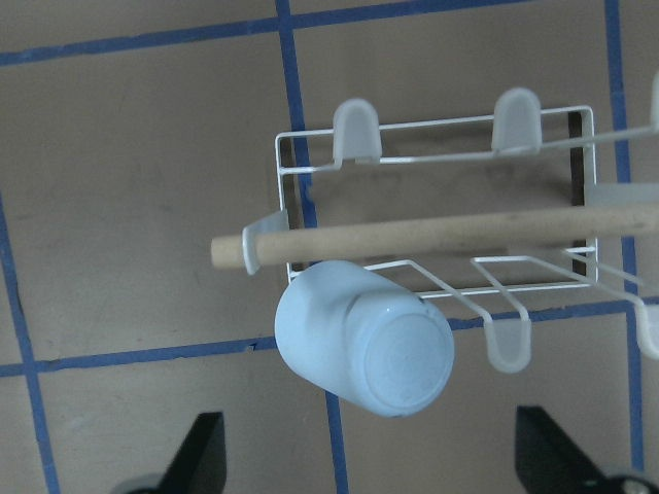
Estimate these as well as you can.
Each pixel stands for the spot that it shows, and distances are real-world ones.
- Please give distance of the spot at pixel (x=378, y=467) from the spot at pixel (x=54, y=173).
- 0.346 m
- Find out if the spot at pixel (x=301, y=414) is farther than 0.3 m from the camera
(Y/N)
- Y
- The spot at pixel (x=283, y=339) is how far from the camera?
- 0.270 m
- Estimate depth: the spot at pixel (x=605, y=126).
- 0.355 m
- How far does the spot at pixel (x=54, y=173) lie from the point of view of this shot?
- 0.364 m
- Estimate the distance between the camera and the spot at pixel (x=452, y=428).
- 0.384 m
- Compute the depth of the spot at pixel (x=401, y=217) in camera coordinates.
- 0.365 m
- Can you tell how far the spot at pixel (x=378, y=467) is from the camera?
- 0.389 m
